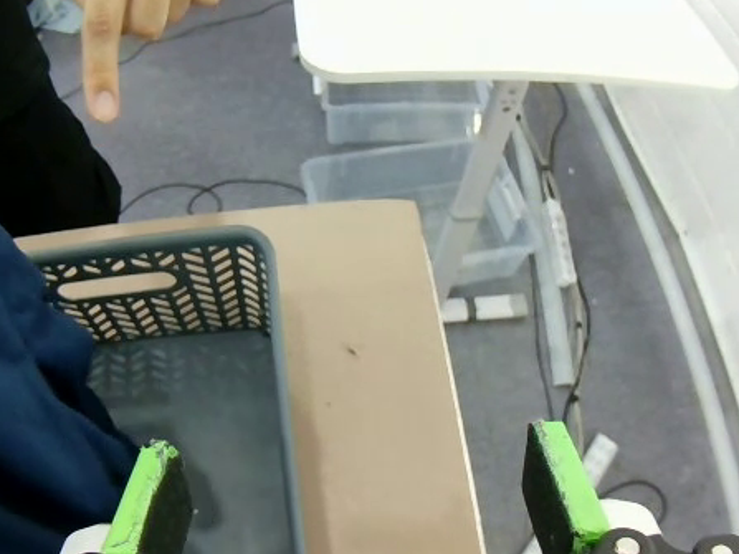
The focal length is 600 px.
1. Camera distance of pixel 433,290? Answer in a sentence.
Pixel 433,290 is at a depth of 48.5 centimeters.
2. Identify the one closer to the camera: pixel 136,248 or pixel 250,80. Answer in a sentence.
When pixel 136,248 and pixel 250,80 are compared by distance to the camera, the closer is pixel 136,248.
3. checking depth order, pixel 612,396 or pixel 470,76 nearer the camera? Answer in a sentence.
From the camera's viewpoint, the closer of pixel 612,396 and pixel 470,76 is pixel 470,76.
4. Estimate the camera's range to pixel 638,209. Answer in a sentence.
Relative to the camera, pixel 638,209 sits at a depth of 169.1 centimeters.
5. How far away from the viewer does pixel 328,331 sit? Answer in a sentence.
Pixel 328,331 lies at roughly 46.1 centimeters from the camera.
